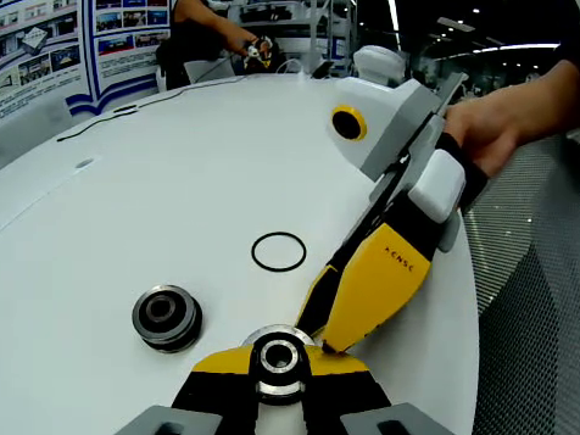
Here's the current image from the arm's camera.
<question>How far apart are the surface at (105,199) and the wheel seen at (282,363) in real space, point to point, in cm?</question>
<answer>Around 29.0 centimeters.</answer>
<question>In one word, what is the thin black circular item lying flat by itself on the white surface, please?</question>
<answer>Ring</answer>
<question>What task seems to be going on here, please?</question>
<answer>Someone seems to be using hand-held grippers to handle or assemble small round metal parts.</answer>
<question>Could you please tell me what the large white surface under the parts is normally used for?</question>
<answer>It is a tabletop, normally used for holding things up while people work on them.</answer>
